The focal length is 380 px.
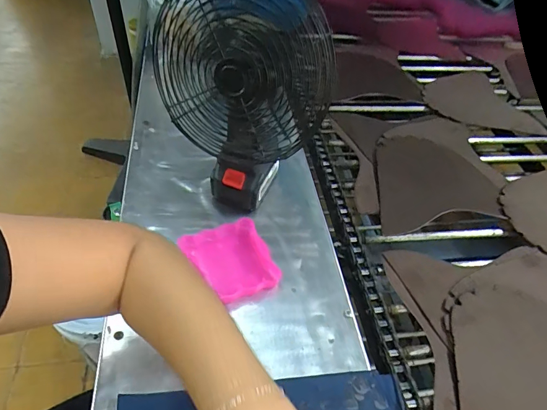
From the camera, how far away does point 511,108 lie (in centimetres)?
88.8

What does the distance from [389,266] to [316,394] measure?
8.56 inches

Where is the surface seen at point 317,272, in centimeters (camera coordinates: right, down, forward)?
(5.8, 9.1, 51.4)

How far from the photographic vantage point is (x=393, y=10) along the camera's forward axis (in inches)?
47.34

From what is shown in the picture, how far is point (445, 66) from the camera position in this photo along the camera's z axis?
99.8 centimetres

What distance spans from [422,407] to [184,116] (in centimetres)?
43.7

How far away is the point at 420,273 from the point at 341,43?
727 millimetres

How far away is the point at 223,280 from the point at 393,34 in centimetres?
108.5

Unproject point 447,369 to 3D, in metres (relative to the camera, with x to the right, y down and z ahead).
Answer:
(0.205, 0.194, 0.457)

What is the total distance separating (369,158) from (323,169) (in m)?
0.091

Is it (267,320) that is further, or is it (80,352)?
(80,352)

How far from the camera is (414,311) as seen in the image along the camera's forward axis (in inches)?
19.97

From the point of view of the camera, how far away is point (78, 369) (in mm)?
1103

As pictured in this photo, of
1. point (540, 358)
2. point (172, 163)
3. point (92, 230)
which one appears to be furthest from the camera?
point (172, 163)

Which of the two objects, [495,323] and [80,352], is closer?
[495,323]

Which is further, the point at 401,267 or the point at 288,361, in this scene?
the point at 401,267

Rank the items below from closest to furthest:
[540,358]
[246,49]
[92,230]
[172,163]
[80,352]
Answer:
[92,230], [246,49], [540,358], [172,163], [80,352]

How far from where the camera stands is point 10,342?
1016 mm

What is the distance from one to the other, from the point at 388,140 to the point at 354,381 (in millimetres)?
460

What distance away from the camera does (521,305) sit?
524mm

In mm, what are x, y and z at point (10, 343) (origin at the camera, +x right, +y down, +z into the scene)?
(-720, 380, 1019)

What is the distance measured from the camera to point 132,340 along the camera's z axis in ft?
1.410

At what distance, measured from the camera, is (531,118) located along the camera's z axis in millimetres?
888
